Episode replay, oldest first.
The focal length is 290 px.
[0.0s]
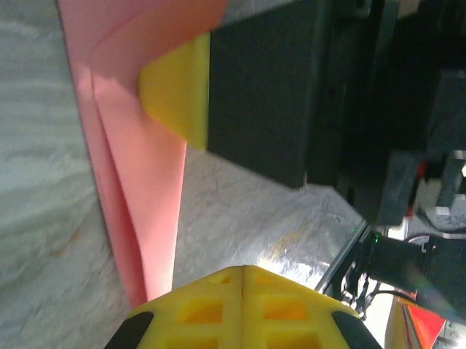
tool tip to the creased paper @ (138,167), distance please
roughly 6.2 centimeters
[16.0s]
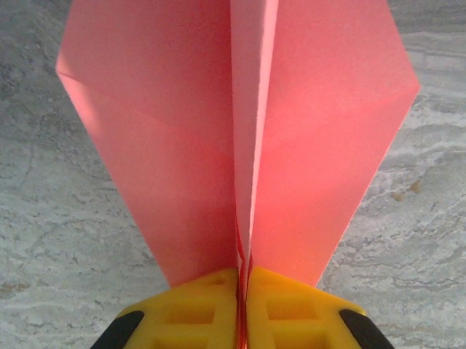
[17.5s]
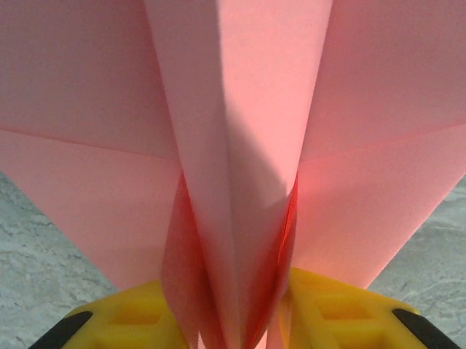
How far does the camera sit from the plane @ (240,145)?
roughly 5.9 centimeters
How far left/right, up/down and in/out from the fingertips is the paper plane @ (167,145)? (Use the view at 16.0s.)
1.7 centimeters left, 4.9 centimeters up, 0.6 centimeters back
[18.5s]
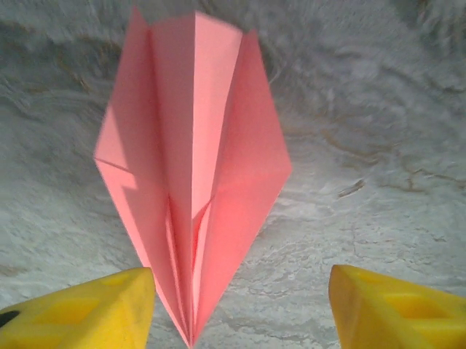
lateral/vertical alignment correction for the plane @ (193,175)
2.6 centimeters left, 0.3 centimeters up
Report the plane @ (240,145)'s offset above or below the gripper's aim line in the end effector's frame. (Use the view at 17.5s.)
5.2 centimeters up
